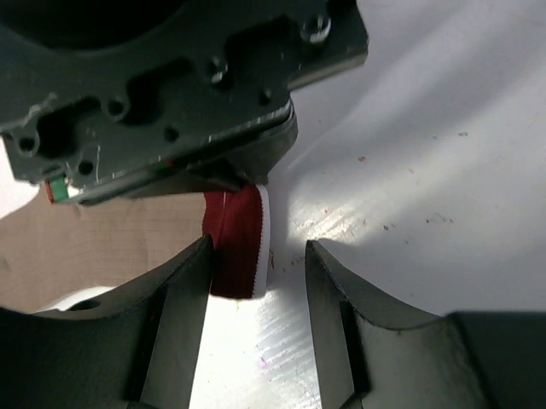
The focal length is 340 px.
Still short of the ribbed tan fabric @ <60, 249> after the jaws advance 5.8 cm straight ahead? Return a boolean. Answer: false
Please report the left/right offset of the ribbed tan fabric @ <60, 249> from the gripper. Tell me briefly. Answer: Measured left/right from the fingertips, the ribbed tan fabric @ <60, 249> sits 14.6 cm left.
